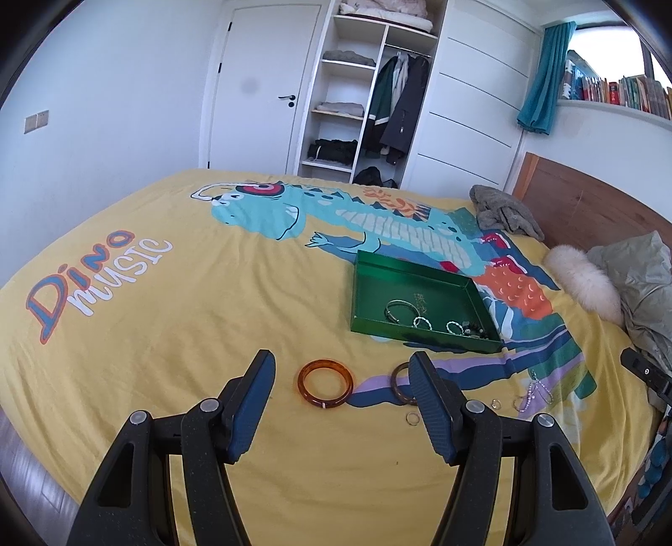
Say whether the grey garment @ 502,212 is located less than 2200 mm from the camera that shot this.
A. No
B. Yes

B.

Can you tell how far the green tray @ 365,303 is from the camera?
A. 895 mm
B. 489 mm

B.

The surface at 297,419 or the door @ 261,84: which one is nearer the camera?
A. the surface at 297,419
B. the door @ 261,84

A.

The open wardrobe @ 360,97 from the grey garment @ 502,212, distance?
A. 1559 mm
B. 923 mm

A.

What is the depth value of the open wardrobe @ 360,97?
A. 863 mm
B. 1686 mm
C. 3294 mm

B.

